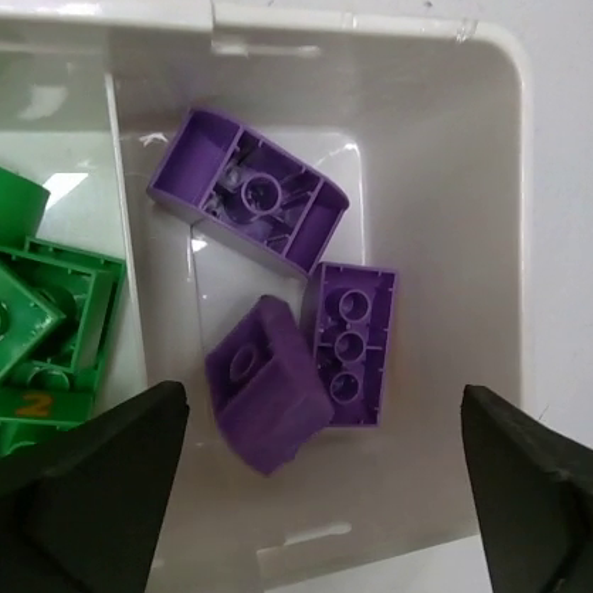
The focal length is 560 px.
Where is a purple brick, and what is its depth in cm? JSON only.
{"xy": [346, 308], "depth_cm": 22.0}
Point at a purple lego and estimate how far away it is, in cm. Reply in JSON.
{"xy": [224, 179], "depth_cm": 17.7}
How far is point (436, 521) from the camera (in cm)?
16.5
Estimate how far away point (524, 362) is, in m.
0.164
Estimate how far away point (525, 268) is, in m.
0.159
